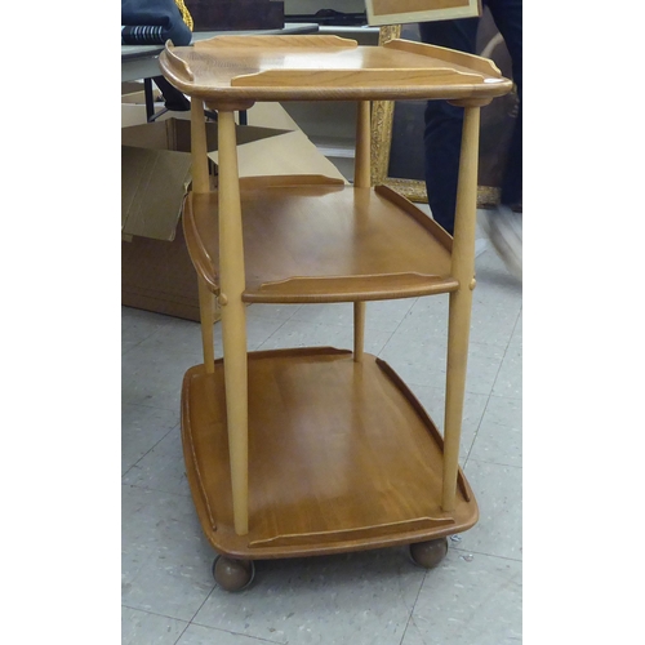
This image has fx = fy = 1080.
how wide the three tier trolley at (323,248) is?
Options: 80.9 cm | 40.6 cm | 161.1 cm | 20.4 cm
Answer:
40.6 cm
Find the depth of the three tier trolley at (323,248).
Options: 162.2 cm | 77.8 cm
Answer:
162.2 cm
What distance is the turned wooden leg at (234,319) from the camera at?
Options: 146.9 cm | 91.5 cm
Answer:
146.9 cm
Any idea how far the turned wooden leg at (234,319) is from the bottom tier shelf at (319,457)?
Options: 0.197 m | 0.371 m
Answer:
0.371 m
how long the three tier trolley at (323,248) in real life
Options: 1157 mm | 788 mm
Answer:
788 mm
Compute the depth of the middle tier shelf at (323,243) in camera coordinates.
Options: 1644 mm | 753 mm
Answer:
1644 mm
